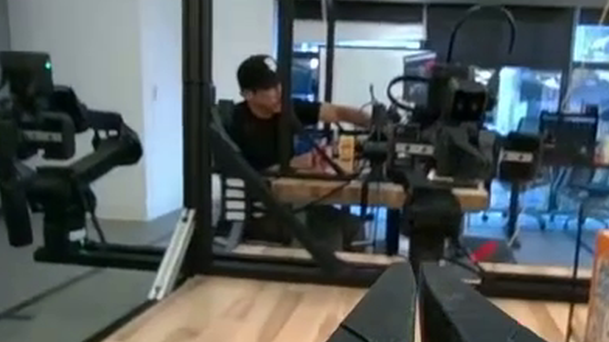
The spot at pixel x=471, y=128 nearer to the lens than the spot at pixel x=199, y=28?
Yes.

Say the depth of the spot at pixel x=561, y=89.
3865mm.

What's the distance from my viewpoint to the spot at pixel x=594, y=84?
3834mm.

